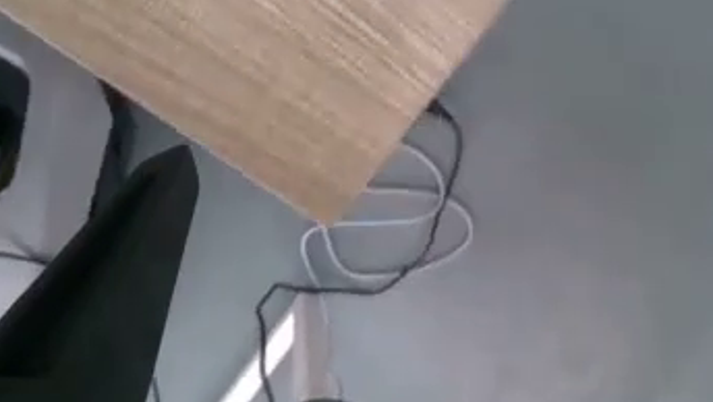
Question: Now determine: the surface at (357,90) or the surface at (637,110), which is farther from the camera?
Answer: The surface at (637,110)

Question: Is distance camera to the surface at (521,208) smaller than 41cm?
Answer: No

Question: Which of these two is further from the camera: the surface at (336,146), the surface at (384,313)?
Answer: The surface at (384,313)

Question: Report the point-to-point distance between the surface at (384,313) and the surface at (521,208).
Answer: 27cm

